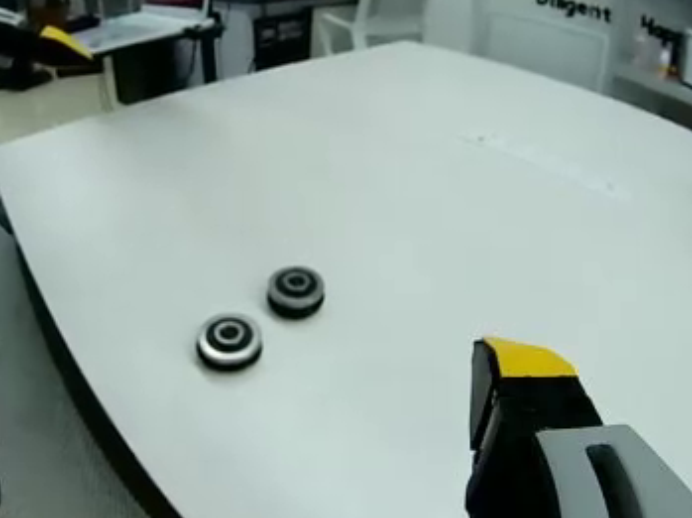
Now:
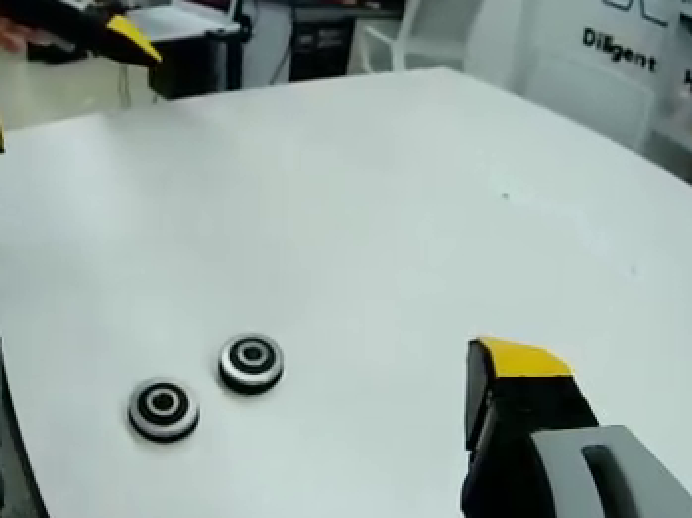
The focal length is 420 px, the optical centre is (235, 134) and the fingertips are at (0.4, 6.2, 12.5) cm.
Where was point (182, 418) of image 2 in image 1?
[247, 345]
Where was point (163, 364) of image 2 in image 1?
[215, 306]
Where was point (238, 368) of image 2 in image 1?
[286, 294]
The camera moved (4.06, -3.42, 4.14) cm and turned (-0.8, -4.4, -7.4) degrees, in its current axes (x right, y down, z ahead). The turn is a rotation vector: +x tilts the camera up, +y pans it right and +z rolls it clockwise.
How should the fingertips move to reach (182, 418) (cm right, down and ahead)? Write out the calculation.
Same point in image 1: (247, 345)
Lens distortion: too large to triangulate
Depth ≈ 20.2 cm
Right of the camera ≈ -3.1 cm
Down from the camera ≈ 16.4 cm
Offset = (right, down, depth) − fingertips = (-3.1, 16.4, 20.2) − (0.4, 6.2, 12.5) = (-3.5, 10.2, 7.7) cm
Between the fingers? no
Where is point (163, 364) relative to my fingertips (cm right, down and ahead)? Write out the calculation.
Same point in image 1: (215, 306)
Lens distortion: too large to triangulate
Depth ≈ 25.6 cm
Right of the camera ≈ -4.9 cm
Down from the camera ≈ 15.8 cm
Offset = (right, down, depth) − fingertips = (-4.9, 15.8, 25.6) − (0.4, 6.2, 12.5) = (-5.3, 9.6, 13.1) cm
Between the fingers? no
